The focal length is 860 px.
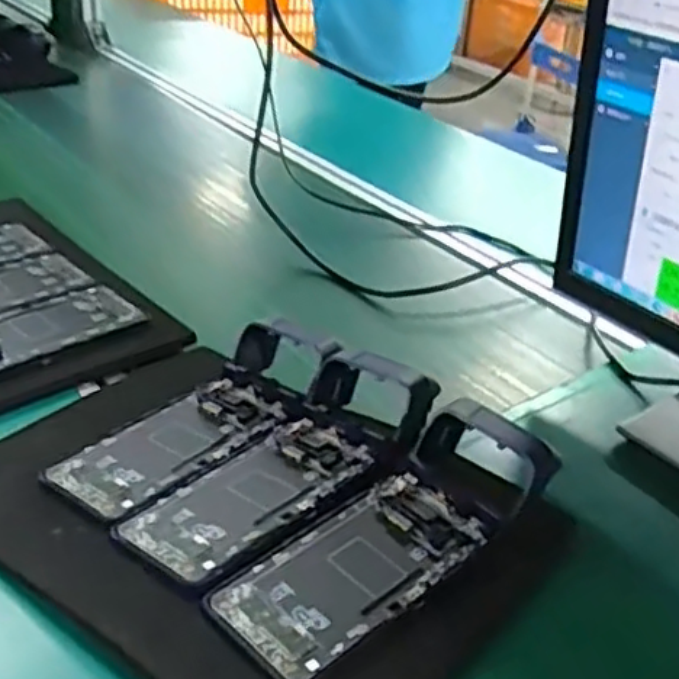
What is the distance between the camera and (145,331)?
71.2cm

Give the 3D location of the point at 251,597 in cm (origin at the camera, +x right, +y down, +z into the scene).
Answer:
(-4.6, 13.6, 46.0)

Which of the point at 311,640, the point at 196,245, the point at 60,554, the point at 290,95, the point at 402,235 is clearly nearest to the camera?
the point at 311,640

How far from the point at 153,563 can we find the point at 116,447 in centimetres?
11.8

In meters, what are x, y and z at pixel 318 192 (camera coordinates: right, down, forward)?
(-0.024, -0.171, 1.007)

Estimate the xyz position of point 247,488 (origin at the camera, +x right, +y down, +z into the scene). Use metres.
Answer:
(-0.056, 0.090, 0.531)

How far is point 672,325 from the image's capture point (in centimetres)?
62.2

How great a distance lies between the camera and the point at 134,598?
46.6cm

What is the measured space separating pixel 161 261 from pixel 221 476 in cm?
57.7

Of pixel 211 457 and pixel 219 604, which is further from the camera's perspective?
pixel 211 457

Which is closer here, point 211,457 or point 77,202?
point 211,457

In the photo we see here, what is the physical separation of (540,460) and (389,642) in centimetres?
14.8

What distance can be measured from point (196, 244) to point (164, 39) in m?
0.821

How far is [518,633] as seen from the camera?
0.465 metres

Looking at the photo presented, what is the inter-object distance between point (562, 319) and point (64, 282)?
474 mm

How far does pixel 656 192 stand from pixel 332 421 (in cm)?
27.4

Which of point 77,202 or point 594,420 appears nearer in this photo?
point 594,420

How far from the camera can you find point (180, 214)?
1066 mm

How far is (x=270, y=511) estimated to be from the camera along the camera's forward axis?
20.15 inches

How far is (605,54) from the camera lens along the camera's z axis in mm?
574

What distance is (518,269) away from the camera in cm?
86.9

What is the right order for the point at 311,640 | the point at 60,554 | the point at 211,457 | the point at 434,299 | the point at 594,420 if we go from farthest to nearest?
the point at 434,299
the point at 594,420
the point at 211,457
the point at 60,554
the point at 311,640

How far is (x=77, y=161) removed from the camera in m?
1.044
